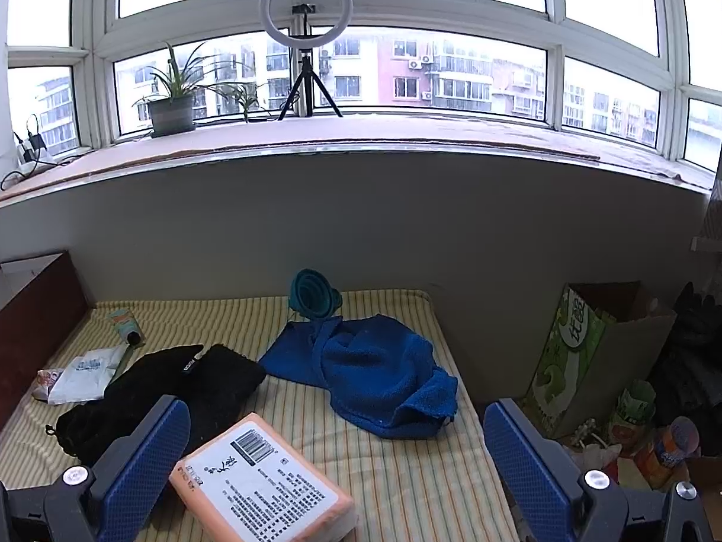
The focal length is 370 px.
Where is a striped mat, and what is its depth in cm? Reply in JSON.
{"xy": [423, 476], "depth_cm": 25.6}
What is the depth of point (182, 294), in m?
0.486
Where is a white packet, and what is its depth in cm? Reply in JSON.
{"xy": [87, 372], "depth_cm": 33.4}
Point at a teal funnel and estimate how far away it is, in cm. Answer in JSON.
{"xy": [315, 290], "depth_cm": 45.1}
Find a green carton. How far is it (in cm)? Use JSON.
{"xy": [588, 351], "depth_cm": 43.8}
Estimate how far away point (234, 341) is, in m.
0.415
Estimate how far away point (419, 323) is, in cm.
42.9
